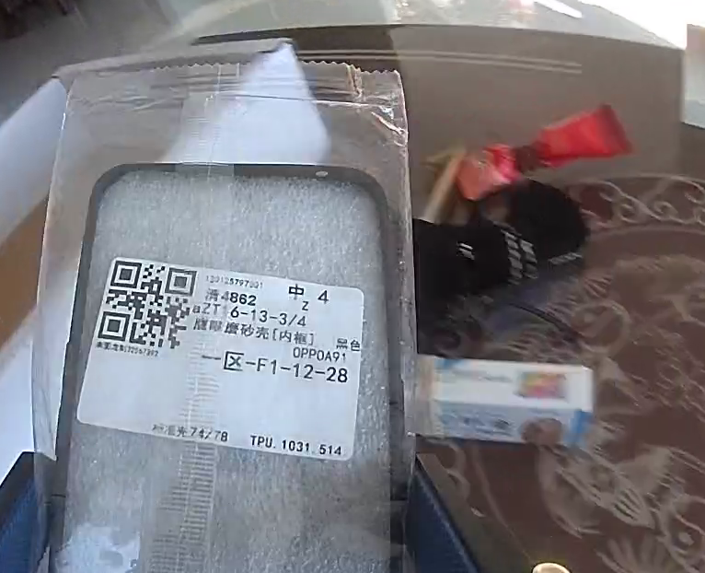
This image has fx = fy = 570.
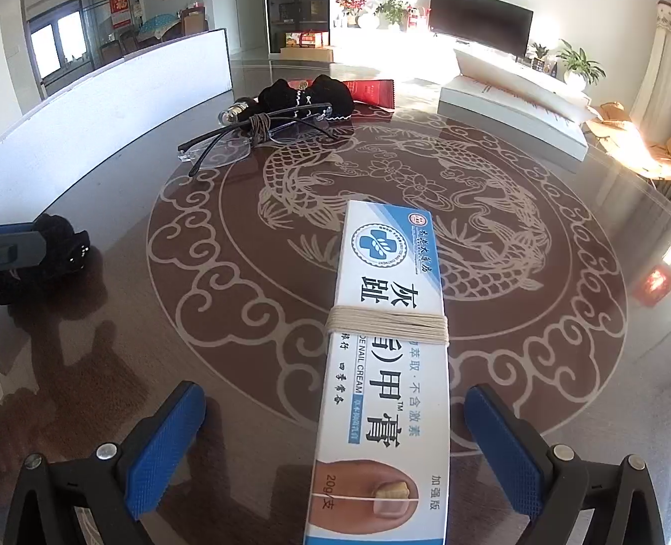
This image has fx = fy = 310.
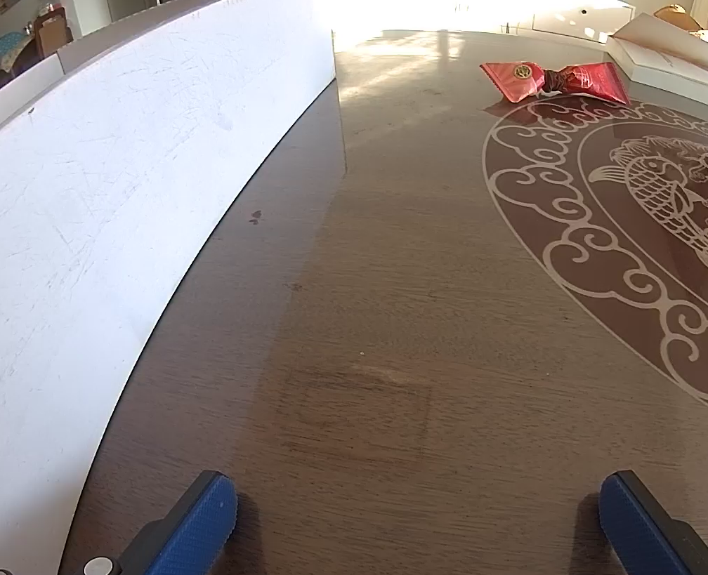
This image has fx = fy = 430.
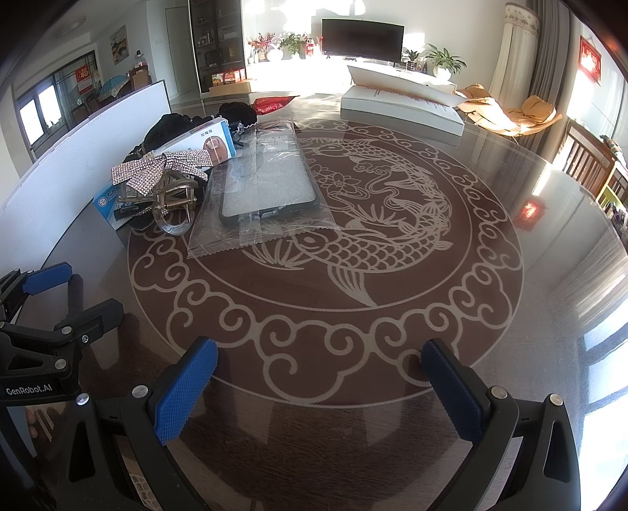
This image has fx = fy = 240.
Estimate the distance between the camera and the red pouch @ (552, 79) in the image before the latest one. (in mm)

about 279 mm

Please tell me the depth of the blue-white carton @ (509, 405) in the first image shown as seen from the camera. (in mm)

about 230 mm

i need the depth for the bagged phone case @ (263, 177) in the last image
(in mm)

about 180 mm

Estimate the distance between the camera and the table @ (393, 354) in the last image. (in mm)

about 110 mm

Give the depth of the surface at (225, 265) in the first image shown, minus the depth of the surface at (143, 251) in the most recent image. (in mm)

-40 mm

